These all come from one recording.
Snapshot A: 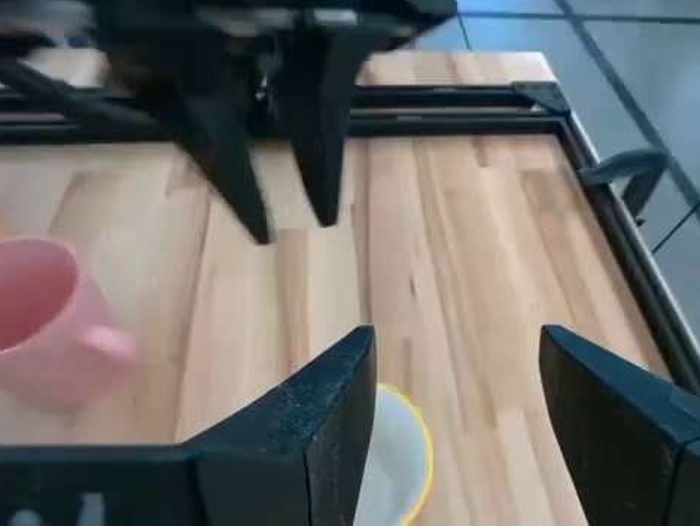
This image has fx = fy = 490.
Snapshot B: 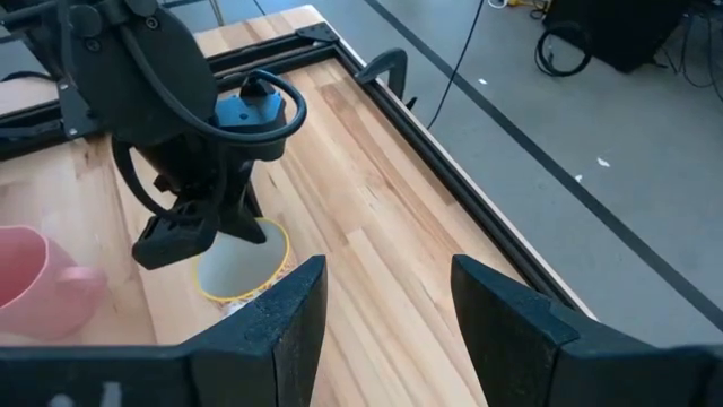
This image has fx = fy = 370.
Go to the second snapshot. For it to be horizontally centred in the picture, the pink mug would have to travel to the right.
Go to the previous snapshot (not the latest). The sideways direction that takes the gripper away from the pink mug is right.
